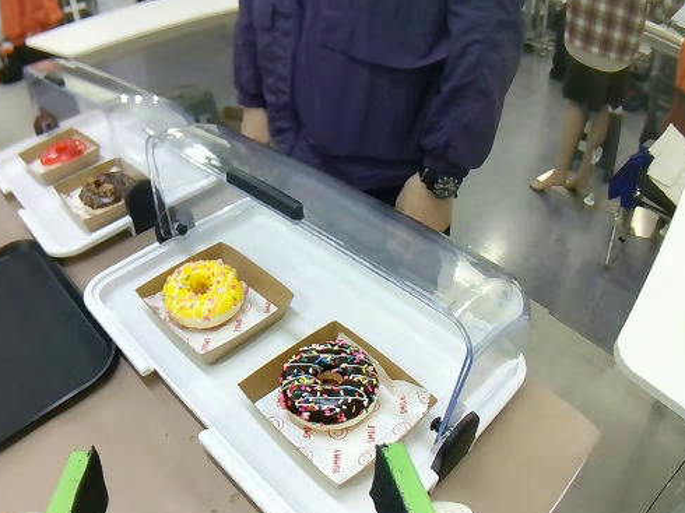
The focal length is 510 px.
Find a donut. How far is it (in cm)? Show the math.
Location: (330, 379)
Opposite edges: (282, 395), (376, 376)
Apparent size = sqrt((376 - 282)**2 + (395 - 376)**2) = 96 px
Actual size ~ 9.0 cm
Distance from the camera = focal length * actual size / apparent size = 510 * 9.0 / 96 = 47.8 cm
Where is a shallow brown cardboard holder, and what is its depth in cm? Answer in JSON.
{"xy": [53, 175], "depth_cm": 83.1}
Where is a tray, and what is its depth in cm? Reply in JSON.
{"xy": [0, 344], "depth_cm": 57.6}
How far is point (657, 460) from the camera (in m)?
1.20
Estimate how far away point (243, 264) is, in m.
0.61
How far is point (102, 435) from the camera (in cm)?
47.8
